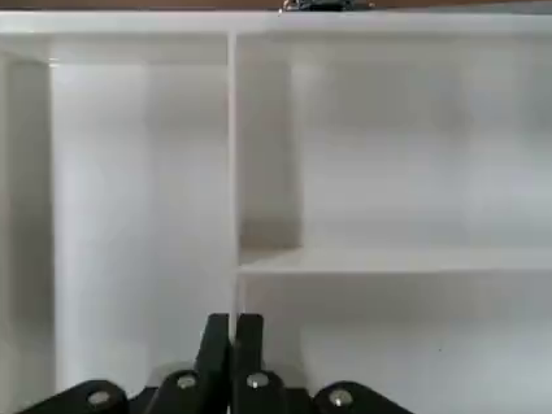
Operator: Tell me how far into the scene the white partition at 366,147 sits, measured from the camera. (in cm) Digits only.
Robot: 17.5
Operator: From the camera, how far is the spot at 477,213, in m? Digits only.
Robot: 0.179
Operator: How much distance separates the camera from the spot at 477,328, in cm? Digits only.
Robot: 18.4
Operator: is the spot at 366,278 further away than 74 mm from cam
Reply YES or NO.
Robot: YES
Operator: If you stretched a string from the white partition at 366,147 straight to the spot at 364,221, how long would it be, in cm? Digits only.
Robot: 2.6
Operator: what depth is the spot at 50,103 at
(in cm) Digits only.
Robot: 16.9
